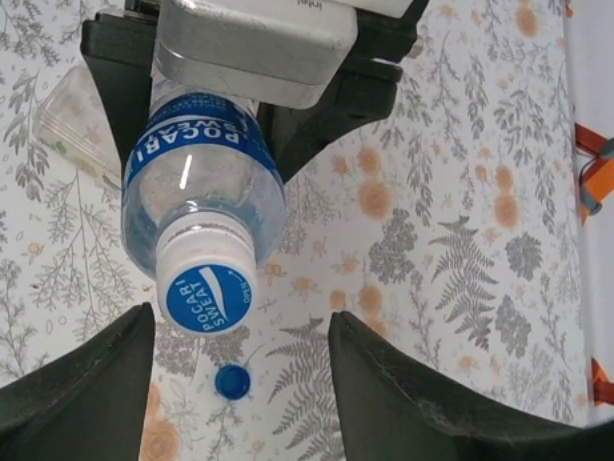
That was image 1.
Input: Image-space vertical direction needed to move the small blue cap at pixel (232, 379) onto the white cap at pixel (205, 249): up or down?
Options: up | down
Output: up
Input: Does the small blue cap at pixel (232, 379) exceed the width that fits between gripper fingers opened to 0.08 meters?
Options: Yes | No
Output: No
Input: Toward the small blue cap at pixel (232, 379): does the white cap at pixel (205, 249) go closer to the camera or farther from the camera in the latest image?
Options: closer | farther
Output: farther
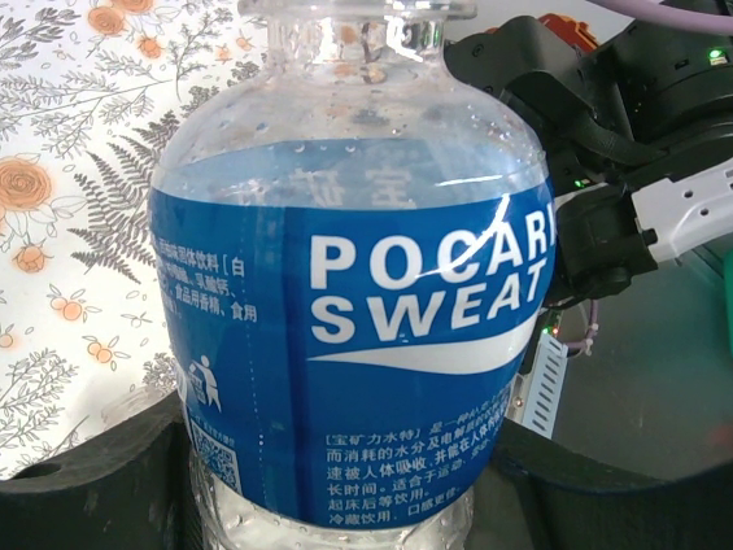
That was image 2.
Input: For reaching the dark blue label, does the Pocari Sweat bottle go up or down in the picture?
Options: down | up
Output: down
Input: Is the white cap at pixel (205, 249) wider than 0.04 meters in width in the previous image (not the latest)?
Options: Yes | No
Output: No
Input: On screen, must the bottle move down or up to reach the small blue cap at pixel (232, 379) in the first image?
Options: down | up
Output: down
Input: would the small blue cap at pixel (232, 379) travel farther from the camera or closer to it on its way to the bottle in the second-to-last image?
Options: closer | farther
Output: closer
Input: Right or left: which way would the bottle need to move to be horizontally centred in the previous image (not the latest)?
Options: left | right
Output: right
